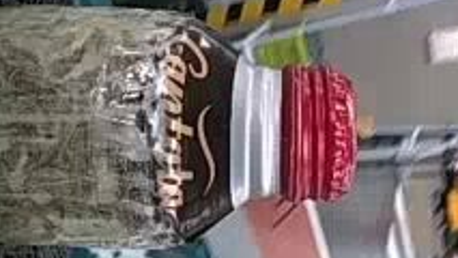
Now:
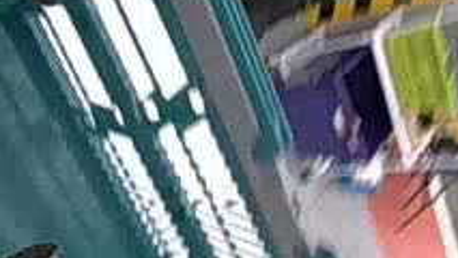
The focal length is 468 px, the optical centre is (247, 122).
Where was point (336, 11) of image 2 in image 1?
[209, 19]
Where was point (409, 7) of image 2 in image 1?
[276, 19]
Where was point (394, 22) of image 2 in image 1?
[263, 33]
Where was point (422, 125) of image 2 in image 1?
hidden
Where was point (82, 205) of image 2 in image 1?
out of view
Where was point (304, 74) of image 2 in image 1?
hidden
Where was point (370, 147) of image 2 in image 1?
hidden
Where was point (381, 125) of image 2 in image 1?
hidden
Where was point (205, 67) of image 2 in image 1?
hidden
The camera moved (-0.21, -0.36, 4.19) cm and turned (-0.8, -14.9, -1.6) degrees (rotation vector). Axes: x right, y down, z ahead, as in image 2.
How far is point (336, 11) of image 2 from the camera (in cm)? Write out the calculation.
In image 1: (209, 19)
Lens distortion: small
Without the rotation = (209, 19) rotated by (0.8, 14.9, 1.6) degrees = (335, 11)
Parallax in x = 335 - 336 = -1 px, too small to triangulate
Depth by eye ~ 218.9 cm
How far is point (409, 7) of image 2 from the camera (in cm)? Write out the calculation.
In image 1: (276, 19)
Lens distortion: small
Without the rotation = (276, 19) rotated by (0.8, 14.9, 1.6) degrees = (407, 9)
Parallax in x = 407 - 409 = -2 px, too small to triangulate
Depth by eye ~ 186.2 cm
